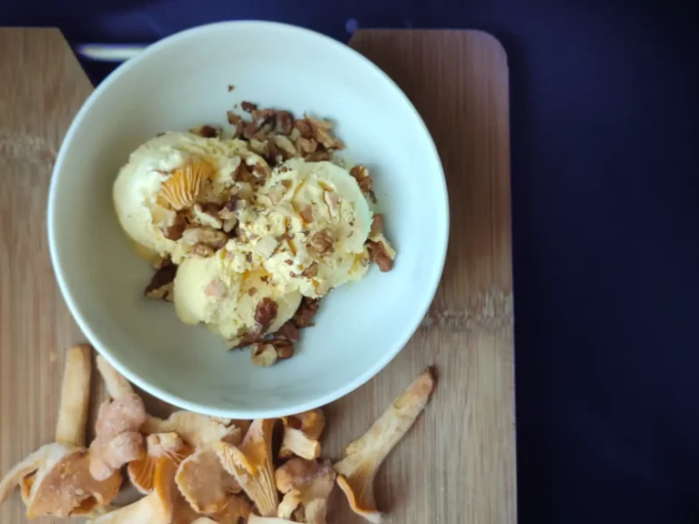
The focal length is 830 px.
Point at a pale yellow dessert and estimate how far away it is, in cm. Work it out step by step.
Position in the image: (248, 224)
Edge pixels: (116, 213), (382, 235)
Apparent span = √((382 - 116)² + (235 - 213)²) = 267 px
True span ≈ 10.3 cm
Distance from the camera = focal length · true span / apparent span = 830 · 10.3 / 267 = 32.0 cm
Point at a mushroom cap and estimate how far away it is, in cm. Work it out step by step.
Position in the image: (69, 486)
Edge pixels: (23, 493), (120, 478)
Apparent span = √((120 - 23)² + (493 - 478)²) = 98 px
True span ≈ 3.9 cm
Distance from the camera = focal length · true span / apparent span = 830 · 3.9 / 98 = 33.0 cm
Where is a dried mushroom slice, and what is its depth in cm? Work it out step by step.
Position in the image: (63, 458)
Edge pixels: (51, 515), (85, 345)
Apparent span = √((85 - 51)² + (515 - 345)²) = 173 px
True span ≈ 7.0 cm
Distance from the camera = focal length · true span / apparent span = 830 · 7.0 / 173 = 33.6 cm
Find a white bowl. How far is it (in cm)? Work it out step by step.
Position in the image: (204, 100)
Edge pixels: (151, 394), (339, 44)
Apparent span = √((339 - 151)² + (394 - 44)²) = 397 px
True span ≈ 15.8 cm
Distance from the camera = focal length · true span / apparent span = 830 · 15.8 / 397 = 33.0 cm
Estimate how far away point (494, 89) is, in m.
0.36
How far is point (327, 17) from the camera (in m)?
0.39
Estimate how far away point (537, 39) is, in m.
0.40
